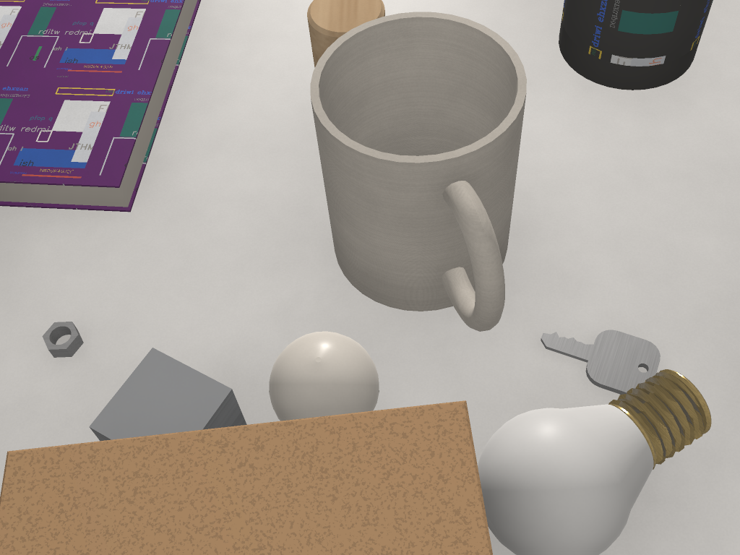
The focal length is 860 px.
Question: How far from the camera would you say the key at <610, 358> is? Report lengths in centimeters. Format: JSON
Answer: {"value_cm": 33.0}

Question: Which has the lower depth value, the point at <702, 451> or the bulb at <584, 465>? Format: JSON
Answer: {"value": "bulb at <584, 465>"}

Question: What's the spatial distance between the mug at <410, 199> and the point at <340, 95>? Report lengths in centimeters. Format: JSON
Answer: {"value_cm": 6.1}

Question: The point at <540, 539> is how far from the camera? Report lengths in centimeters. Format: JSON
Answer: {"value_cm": 25.9}

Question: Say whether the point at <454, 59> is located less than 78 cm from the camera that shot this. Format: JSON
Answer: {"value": true}

